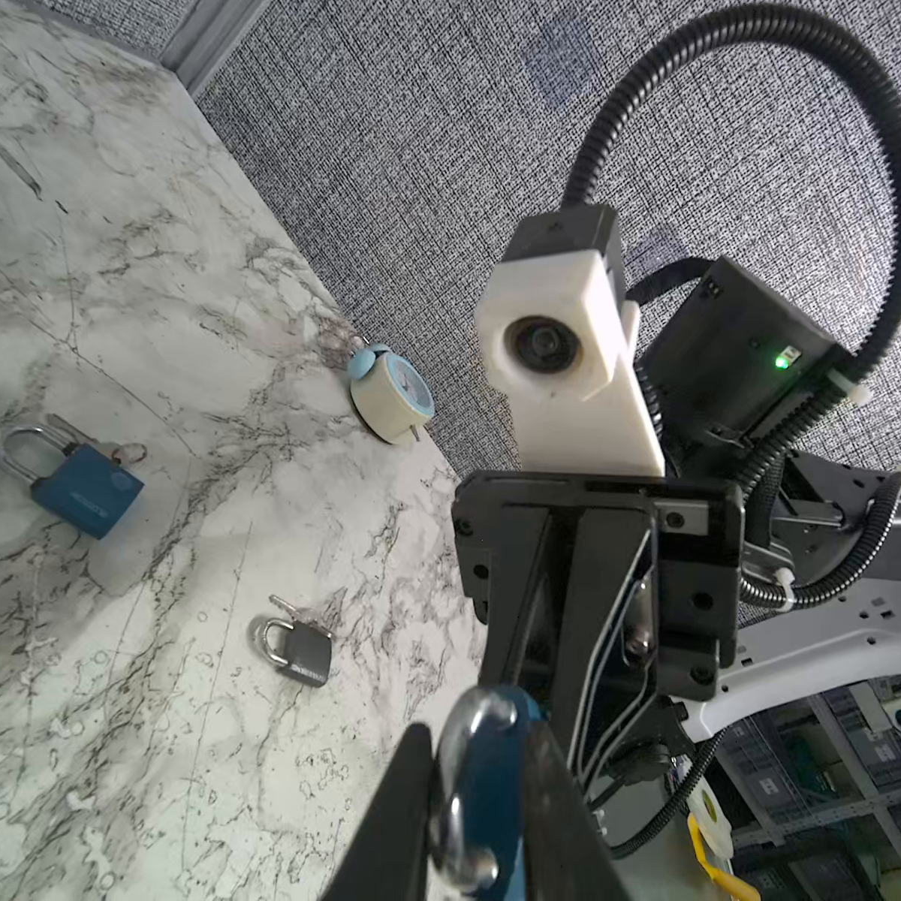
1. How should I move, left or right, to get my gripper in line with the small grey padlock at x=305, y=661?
left
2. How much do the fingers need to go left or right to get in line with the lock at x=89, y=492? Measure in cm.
left 18.8 centimeters
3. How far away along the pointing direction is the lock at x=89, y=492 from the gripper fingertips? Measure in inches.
approx. 6.2 inches
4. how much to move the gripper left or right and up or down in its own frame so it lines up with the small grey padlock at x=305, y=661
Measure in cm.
left 10.1 centimeters, then down 15.3 centimeters
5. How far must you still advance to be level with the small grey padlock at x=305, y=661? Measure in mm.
approx. 165 millimeters
